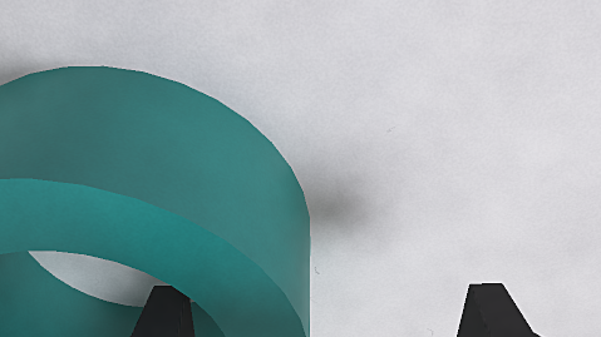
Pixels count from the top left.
(1) Give me the range from the camera to the point at <255, 145>. Tell me briefly.
Solution: Looks like 5.9 in.
(2) camera to the point at <597, 243> distance pls
Tell me briefly.
Solution: 7.1 in.
(3) Please compute the straight-line distance between the point at <361, 171> and the point at <121, 327>. Tell me briefly.
Solution: Around 4.0 in.
(4) Work out how far the point at <121, 327> is from the camera's viewpoint. Tell me briefly.
Solution: 7.7 in.
(5) What distance separates the point at <585, 3> from the camera? Tell me briefly.
Solution: The point at <585, 3> sits about 5.3 in away.
(6) Could you estimate how far the point at <574, 293> is from the camera? Tell me briefly.
Solution: 7.7 in from the camera.
(7) In this picture, how far from the camera is the point at <361, 171>? Tell me briefly.
Solution: Looks like 6.5 in.
(8) how far is the point at <443, 49> from the point at <574, 293> in real life
Tell me briefly.
Solution: About 4.2 in, straight-line.
